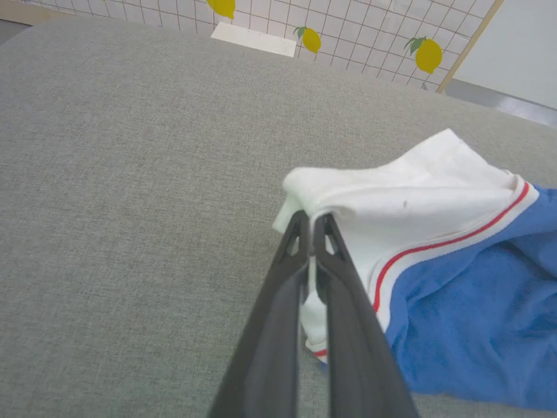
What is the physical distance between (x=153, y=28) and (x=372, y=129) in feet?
0.95

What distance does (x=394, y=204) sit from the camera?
0.12m

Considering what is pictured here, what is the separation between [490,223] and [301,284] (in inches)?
4.84

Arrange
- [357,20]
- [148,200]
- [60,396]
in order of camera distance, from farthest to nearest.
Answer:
[357,20] > [148,200] > [60,396]

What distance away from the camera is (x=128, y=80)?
0.28m

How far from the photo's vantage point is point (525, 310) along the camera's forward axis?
179 mm

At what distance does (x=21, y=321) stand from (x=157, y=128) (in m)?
0.16

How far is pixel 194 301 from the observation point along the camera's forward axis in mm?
175

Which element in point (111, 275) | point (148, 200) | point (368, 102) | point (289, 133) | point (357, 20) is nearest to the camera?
point (111, 275)

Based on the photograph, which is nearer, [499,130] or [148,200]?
[148,200]

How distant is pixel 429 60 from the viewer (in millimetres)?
764

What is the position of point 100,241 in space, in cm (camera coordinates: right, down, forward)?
(-11.1, 2.0, 18.5)

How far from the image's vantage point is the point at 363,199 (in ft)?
0.36

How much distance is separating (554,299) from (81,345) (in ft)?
1.02

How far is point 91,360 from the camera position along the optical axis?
15.3cm

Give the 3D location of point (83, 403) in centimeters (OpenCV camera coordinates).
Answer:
(-9.7, 9.7, 14.5)

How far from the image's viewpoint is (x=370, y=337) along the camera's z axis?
60 millimetres

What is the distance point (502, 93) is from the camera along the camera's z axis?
98.9 centimetres

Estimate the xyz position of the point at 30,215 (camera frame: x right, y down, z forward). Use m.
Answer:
(-0.160, 0.004, 0.190)

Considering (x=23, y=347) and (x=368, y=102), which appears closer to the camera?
(x=23, y=347)

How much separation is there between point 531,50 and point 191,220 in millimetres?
1248

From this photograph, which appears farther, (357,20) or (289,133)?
(357,20)

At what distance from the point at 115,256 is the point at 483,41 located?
1185 millimetres
